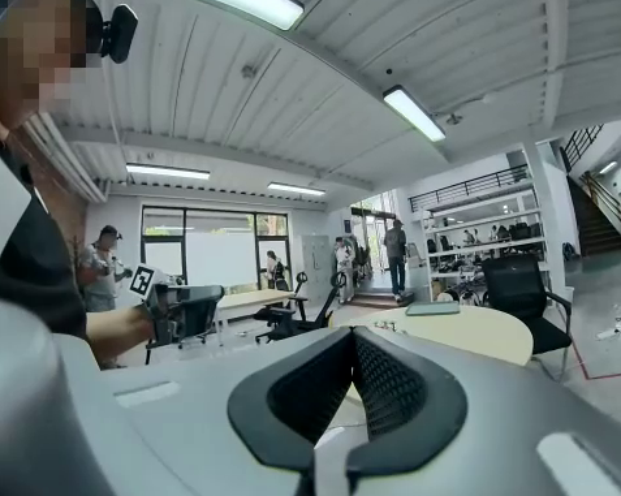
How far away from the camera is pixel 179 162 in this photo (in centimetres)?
291.9

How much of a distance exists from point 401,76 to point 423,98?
1.657ft

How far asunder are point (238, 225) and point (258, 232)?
1.681 feet

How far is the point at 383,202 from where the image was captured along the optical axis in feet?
18.433

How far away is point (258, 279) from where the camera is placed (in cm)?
508.5

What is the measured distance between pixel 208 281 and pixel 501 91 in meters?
6.011

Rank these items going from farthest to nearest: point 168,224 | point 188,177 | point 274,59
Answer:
1. point 168,224
2. point 188,177
3. point 274,59

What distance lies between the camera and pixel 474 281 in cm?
286.5

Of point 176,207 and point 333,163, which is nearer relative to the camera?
point 333,163

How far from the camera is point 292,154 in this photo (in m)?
3.048

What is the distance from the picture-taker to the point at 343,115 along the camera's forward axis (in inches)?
82.76

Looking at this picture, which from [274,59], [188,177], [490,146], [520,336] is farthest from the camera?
[188,177]

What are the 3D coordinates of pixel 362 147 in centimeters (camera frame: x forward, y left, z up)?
(289.0, -80.8, 164.7)

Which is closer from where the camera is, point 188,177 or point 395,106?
point 395,106

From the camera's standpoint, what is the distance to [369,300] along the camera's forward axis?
14.103 ft

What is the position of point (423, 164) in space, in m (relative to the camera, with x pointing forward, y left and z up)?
(3.398, -2.297, 1.734)

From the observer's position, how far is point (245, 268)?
4961 millimetres

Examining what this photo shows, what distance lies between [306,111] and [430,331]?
2471 millimetres

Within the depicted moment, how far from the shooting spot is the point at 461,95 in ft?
4.938

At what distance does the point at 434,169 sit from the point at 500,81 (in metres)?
2.243

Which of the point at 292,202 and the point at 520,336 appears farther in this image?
the point at 292,202

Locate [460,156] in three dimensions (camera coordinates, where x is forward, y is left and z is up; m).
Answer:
(2.758, -2.741, 1.709)

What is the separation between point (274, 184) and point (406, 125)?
7.546ft
